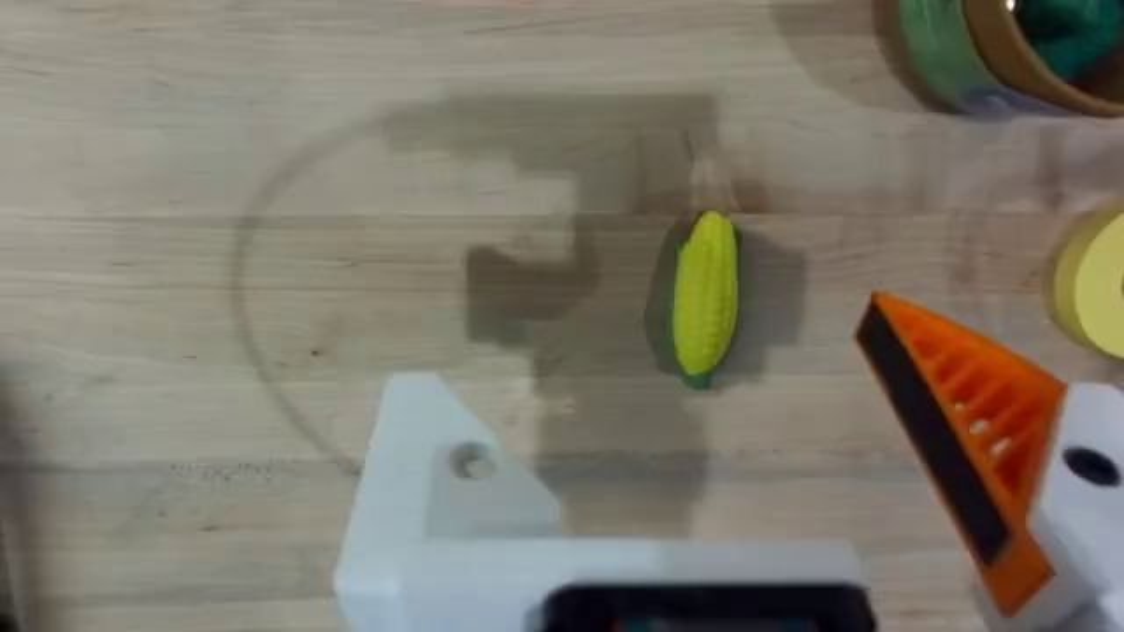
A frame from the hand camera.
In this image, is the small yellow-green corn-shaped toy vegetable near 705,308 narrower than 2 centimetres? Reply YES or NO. NO
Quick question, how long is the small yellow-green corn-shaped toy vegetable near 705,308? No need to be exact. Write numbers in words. nine centimetres
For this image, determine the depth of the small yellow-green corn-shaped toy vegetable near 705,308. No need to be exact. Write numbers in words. thirty-two centimetres
